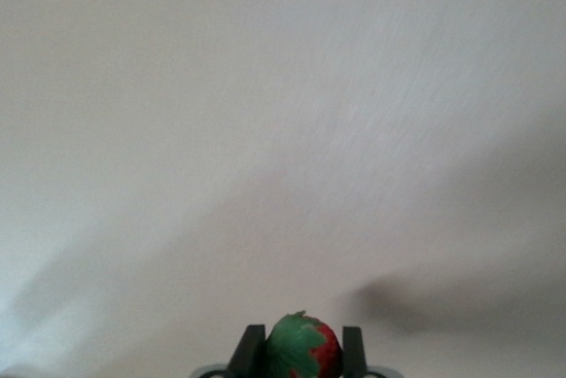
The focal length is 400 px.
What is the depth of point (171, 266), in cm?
24.9
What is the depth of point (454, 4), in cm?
15.9
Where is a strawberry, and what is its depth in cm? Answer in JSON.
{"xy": [303, 349], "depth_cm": 13.7}
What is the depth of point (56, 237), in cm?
29.2
